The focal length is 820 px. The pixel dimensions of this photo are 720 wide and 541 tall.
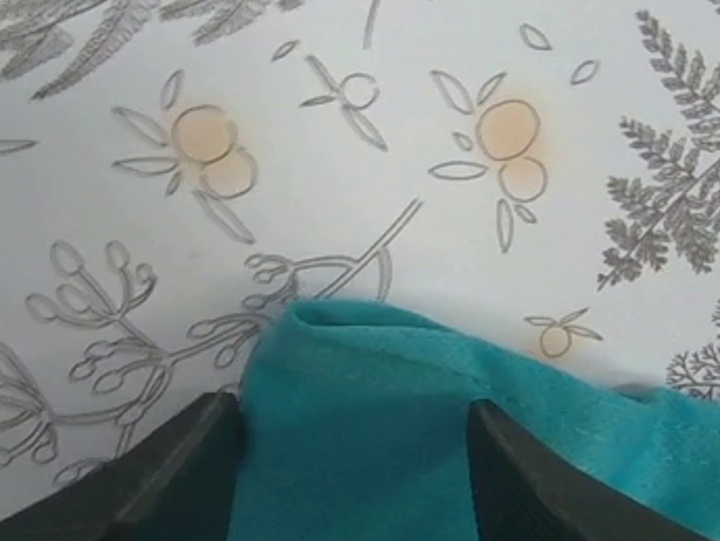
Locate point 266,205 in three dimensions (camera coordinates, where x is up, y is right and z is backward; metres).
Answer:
(0.012, -0.017, -0.150)

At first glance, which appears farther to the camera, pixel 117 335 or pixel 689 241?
pixel 689 241

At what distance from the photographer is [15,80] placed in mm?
138

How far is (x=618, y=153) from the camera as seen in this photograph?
16.5 cm

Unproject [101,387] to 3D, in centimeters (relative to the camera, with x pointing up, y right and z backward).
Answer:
(-2.1, -4.7, -14.6)

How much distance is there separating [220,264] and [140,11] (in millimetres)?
45

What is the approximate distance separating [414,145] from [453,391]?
4.6 centimetres

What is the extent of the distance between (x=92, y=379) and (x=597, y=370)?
0.100m

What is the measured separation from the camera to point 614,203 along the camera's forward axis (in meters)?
0.166

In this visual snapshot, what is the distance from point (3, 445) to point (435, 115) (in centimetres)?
9.9

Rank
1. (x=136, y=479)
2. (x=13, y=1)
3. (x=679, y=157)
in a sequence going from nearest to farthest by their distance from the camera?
(x=136, y=479), (x=13, y=1), (x=679, y=157)

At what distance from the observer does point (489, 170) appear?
159 millimetres

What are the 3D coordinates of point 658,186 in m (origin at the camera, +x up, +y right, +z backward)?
(0.017, 0.061, -0.168)

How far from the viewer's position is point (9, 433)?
0.143 m

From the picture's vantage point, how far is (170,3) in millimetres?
142

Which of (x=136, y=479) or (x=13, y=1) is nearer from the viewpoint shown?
(x=136, y=479)

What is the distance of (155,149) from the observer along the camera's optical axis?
0.144m

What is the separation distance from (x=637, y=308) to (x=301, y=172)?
7.5 cm

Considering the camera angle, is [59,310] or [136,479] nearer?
[136,479]

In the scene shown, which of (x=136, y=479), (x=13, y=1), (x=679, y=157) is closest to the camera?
(x=136, y=479)

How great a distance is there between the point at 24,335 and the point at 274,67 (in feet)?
0.211

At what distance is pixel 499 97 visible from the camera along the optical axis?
158mm

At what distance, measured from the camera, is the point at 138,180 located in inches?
5.67
